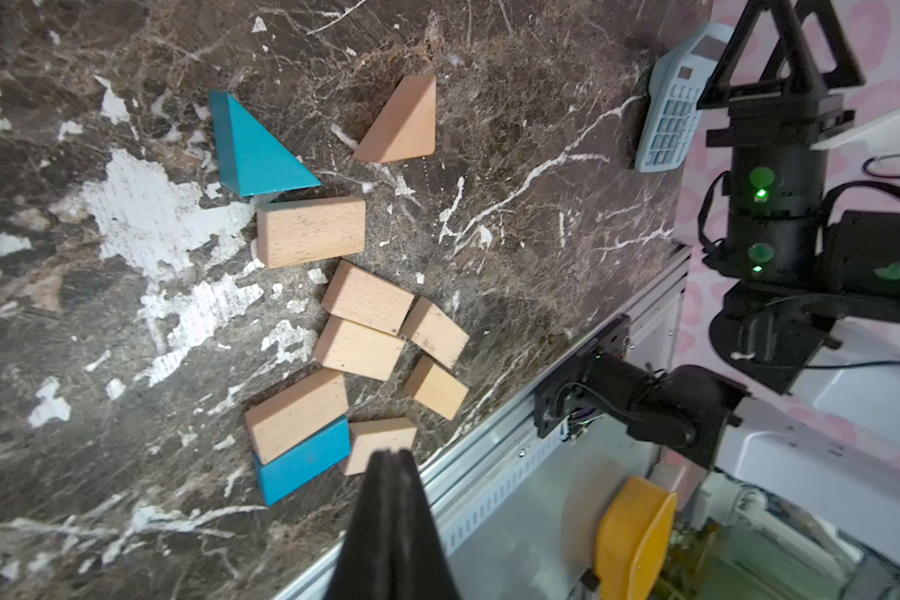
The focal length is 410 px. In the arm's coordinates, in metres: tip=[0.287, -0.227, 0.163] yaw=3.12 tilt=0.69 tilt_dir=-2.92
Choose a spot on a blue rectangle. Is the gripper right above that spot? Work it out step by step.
Blue rectangle: pixel (322, 450)
Spot straight below the gripper: (204, 271)
Error right in the picture ≈ 0.052 m
Error up in the picture ≈ -0.125 m
Picture right, in the arm's axes = (cos(yaw), sin(yaw)) = (cos(3.12), sin(3.12)) = (-1.000, 0.022)
Picture up, in the arm's axes = (-sin(yaw), cos(yaw)) = (-0.022, -1.000)
Move = error right * picture right + error up * picture up = 0.052 * (-1.000, 0.022) + (-0.125) * (-0.022, -1.000) = (-0.049, 0.126) m
Goal = tip + move = (0.287, -0.227) + (-0.049, 0.126) = (0.238, -0.101) m
Distance to move = sqrt((-0.049)^2 + 0.126^2) = 0.135 m
Lined up (within 0.02 m)? 0.135 >= 0.02, so no
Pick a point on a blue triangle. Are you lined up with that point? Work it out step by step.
Blue triangle: pixel (257, 164)
Spot straight below the gripper: (204, 271)
Error right in the picture ≈ 0.020 m
Error up in the picture ≈ 0.051 m
Picture right, in the arm's axes = (cos(yaw), sin(yaw)) = (cos(3.12), sin(3.12)) = (-1.000, 0.022)
Picture up, in the arm's axes = (-sin(yaw), cos(yaw)) = (-0.022, -1.000)
Move = error right * picture right + error up * picture up = 0.020 * (-1.000, 0.022) + 0.051 * (-0.022, -1.000) = (-0.021, -0.051) m
Goal = tip + move = (0.287, -0.227) + (-0.021, -0.051) = (0.266, -0.278) m
Distance to move = sqrt((-0.021)^2 + (-0.051)^2) = 0.055 m
Lined up (within 0.02 m)? 0.055 >= 0.02, so no
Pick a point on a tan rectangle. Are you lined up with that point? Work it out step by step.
Tan rectangle: pixel (285, 420)
Spot straight below the gripper: (204, 271)
Error right in the picture ≈ 0.029 m
Error up in the picture ≈ -0.090 m
Picture right, in the arm's axes = (cos(yaw), sin(yaw)) = (cos(3.12), sin(3.12)) = (-1.000, 0.022)
Picture up, in the arm's axes = (-sin(yaw), cos(yaw)) = (-0.022, -1.000)
Move = error right * picture right + error up * picture up = 0.029 * (-1.000, 0.022) + (-0.090) * (-0.022, -1.000) = (-0.027, 0.091) m
Goal = tip + move = (0.287, -0.227) + (-0.027, 0.091) = (0.260, -0.136) m
Distance to move = sqrt((-0.027)^2 + 0.091^2) = 0.095 m
Lined up (within 0.02 m)? 0.095 >= 0.02, so no
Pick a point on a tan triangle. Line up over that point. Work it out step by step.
Tan triangle: pixel (400, 136)
Spot straight below the gripper: (204, 271)
Error right in the picture ≈ 0.100 m
Error up in the picture ≈ 0.059 m
Picture right, in the arm's axes = (cos(yaw), sin(yaw)) = (cos(3.12), sin(3.12)) = (-1.000, 0.022)
Picture up, in the arm's axes = (-sin(yaw), cos(yaw)) = (-0.022, -1.000)
Move = error right * picture right + error up * picture up = 0.100 * (-1.000, 0.022) + 0.059 * (-0.022, -1.000) = (-0.101, -0.057) m
Goal = tip + move = (0.287, -0.227) + (-0.101, -0.057) = (0.186, -0.284) m
Distance to move = sqrt((-0.101)^2 + (-0.057)^2) = 0.116 m
Lined up to begin with (within 0.02 m)? 0.116 >= 0.02, so no
